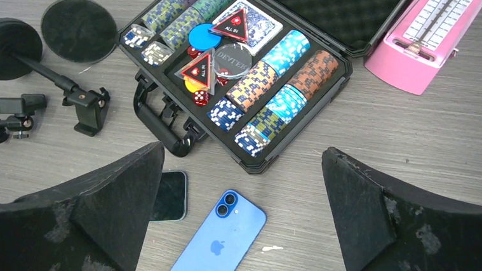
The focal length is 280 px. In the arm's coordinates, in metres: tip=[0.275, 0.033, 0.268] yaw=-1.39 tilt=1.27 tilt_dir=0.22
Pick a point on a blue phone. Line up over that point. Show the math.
Blue phone: at (221, 242)
Going straight down, the gripper lands at: (270, 199)
Error right in the image ~ -0.067 m
Error up in the image ~ -0.056 m
Image right, in the arm's axes = (cos(yaw), sin(yaw)) = (cos(-1.39), sin(-1.39)) = (0.180, -0.984)
Image up, in the arm's axes = (-sin(yaw), cos(yaw)) = (0.984, 0.180)
Move = error right * image right + error up * image up = -0.067 * (0.180, -0.984) + (-0.056) * (0.984, 0.180) = (-0.067, 0.056) m
Target = tip + move = (0.275, 0.033) + (-0.067, 0.056) = (0.208, 0.089) m
Length of the move = sqrt((-0.067)**2 + 0.056**2) = 0.087 m
Lined up to begin with (within 0.02 m)? 0.087 >= 0.02, so no
